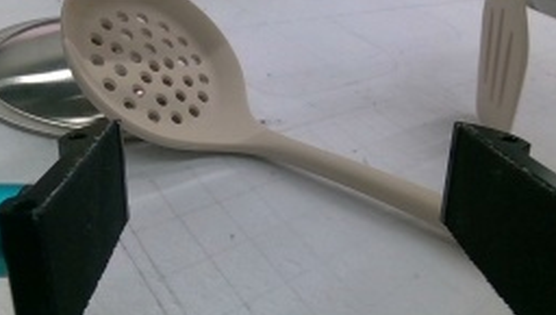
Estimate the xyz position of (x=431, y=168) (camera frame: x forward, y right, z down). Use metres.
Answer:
(0.264, 0.083, 0.005)

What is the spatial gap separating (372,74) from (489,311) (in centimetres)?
19.5

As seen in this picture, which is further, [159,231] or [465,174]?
[159,231]

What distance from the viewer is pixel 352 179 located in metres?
0.22

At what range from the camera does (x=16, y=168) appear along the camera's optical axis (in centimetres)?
19.4

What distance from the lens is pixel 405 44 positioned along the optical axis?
40.9 centimetres

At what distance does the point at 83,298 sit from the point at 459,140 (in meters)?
0.08

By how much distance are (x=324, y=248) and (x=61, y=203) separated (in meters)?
0.14

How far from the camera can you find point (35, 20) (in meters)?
0.29

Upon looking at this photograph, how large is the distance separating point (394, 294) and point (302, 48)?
21.7 centimetres

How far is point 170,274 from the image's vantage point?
6.74 inches

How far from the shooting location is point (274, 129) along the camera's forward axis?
262 millimetres

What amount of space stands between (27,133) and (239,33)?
18.9cm

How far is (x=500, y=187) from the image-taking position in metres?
0.09

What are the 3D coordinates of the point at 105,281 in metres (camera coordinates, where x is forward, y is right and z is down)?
(0.163, -0.060, 0.043)

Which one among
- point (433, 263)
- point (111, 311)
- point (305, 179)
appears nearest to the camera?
point (111, 311)

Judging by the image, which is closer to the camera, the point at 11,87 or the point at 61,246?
the point at 61,246

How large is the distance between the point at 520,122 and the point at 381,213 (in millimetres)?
168

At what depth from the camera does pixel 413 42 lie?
1.378 feet

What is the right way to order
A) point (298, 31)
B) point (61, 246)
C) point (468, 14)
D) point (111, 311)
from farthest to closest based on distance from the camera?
1. point (468, 14)
2. point (298, 31)
3. point (111, 311)
4. point (61, 246)

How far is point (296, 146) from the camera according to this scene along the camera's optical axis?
22.9 cm

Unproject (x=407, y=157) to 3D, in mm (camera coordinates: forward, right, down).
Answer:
(268, 71, 0)
